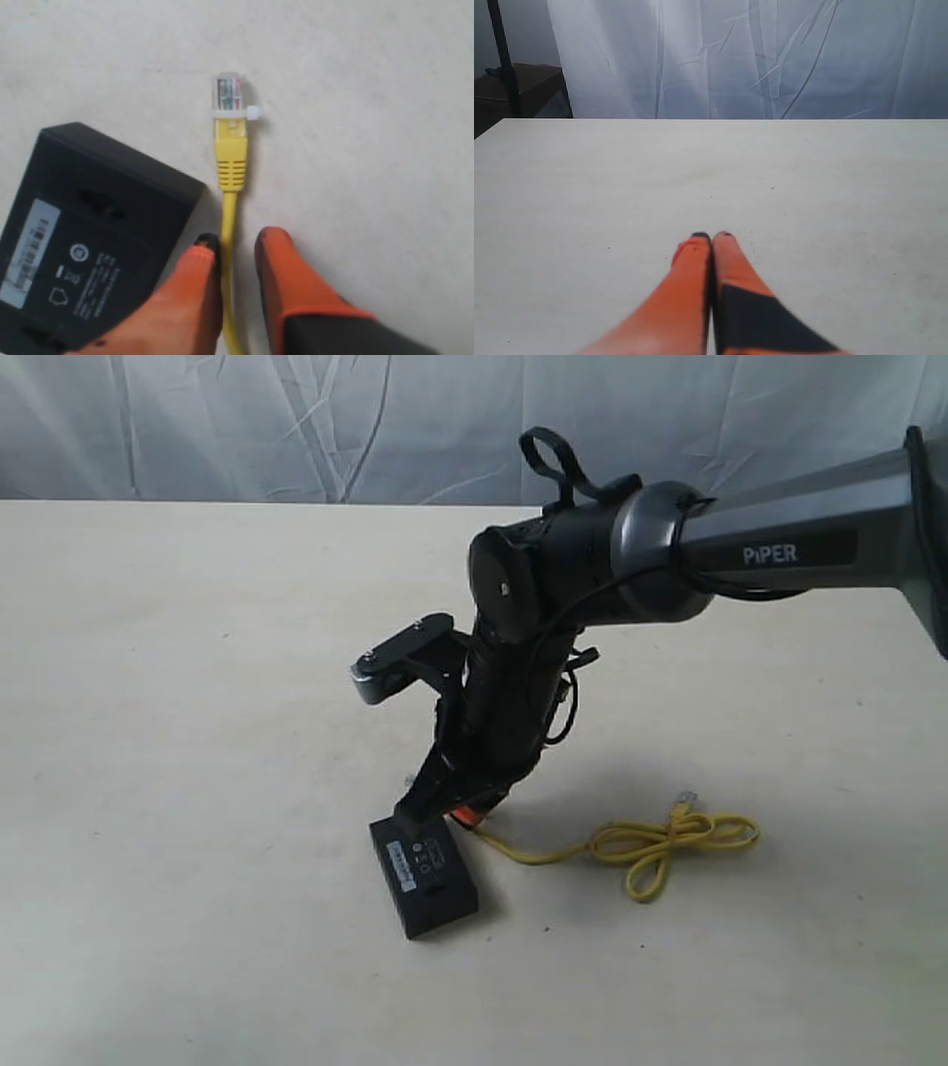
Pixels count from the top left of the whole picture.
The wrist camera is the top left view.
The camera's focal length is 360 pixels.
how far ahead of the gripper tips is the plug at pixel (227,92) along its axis Looks like 18 mm.
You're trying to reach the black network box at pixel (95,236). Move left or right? left
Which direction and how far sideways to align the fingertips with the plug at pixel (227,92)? From here, 4 mm left.
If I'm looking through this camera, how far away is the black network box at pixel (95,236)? Looks like 117 mm.
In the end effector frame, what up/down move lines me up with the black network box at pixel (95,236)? Looks like 11 mm up.
